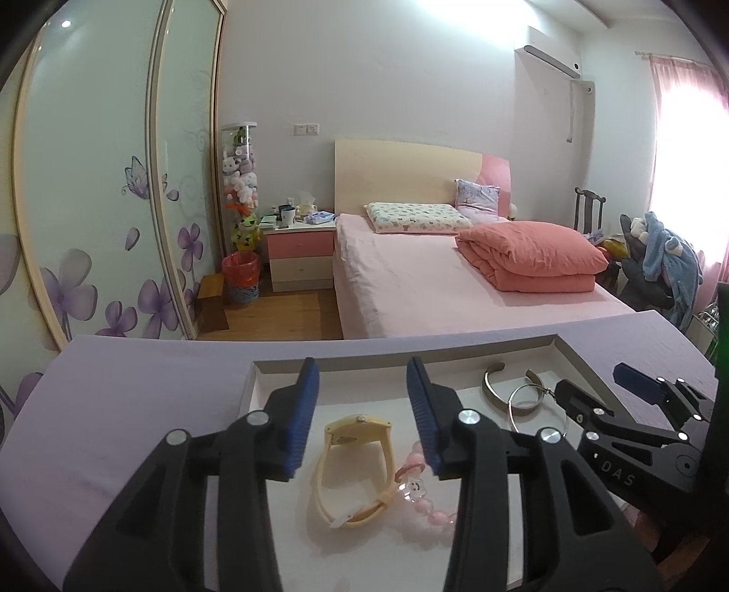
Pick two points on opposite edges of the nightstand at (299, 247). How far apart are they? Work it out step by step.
Real size ≈ 46.2 cm
Endpoints: (298, 222), (303, 290)
Apparent size = √((303 − 298)² + (290 − 222)²) = 68 px
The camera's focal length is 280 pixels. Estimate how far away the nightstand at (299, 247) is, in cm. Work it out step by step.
Distance from the camera = focal length × real size / apparent size = 280 × 46.2 / 68 = 190.2 cm
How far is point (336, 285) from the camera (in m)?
1.66
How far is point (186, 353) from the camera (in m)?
0.27
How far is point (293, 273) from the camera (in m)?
1.84
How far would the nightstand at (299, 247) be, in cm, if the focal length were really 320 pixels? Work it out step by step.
Distance from the camera = focal length × real size / apparent size = 320 × 46.2 / 68 = 217.4 cm
